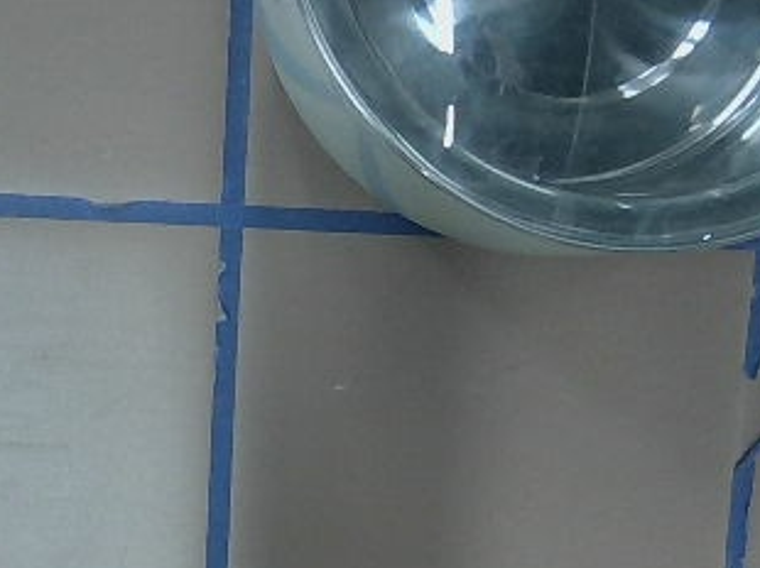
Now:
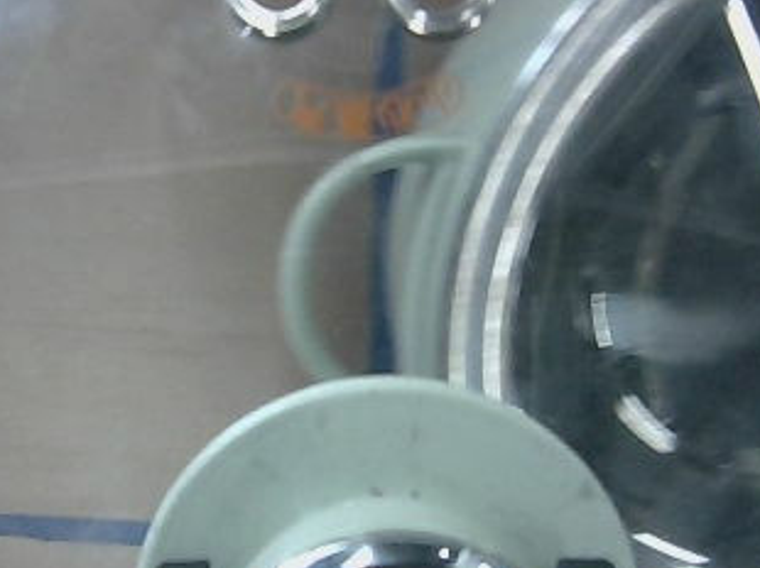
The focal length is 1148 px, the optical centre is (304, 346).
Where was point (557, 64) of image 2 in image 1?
out of view
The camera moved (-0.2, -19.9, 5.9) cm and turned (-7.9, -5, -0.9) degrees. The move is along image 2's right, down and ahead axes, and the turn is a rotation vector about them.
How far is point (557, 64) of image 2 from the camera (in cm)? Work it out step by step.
Match in image 1: out of view, so can't triangulate
Depth ≈ 20.7 cm
